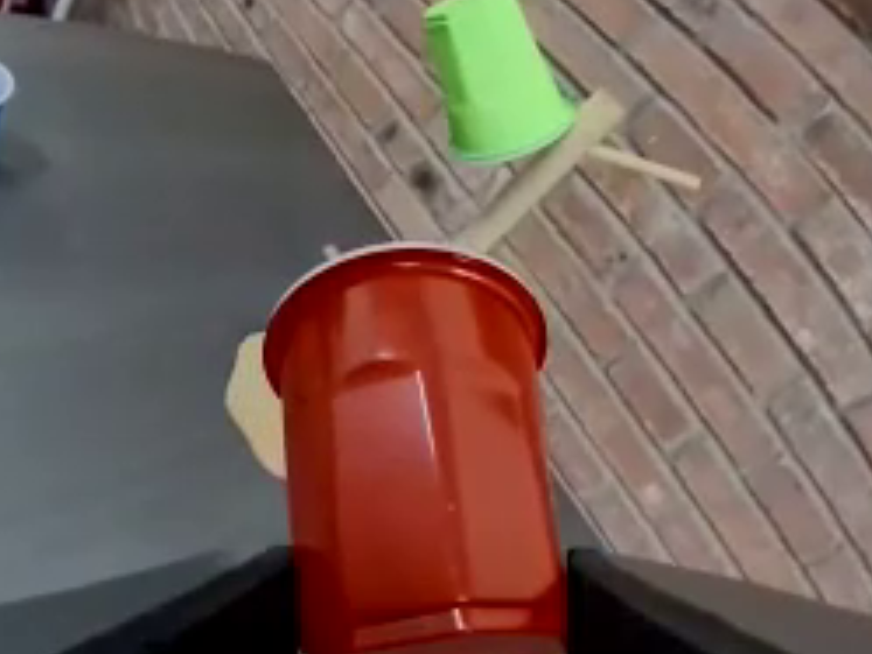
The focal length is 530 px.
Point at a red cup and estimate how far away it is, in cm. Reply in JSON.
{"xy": [407, 466], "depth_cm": 8.5}
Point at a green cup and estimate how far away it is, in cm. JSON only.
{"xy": [495, 75], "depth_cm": 25.0}
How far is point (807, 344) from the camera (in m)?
0.444
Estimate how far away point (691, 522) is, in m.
0.525
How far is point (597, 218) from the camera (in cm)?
55.3
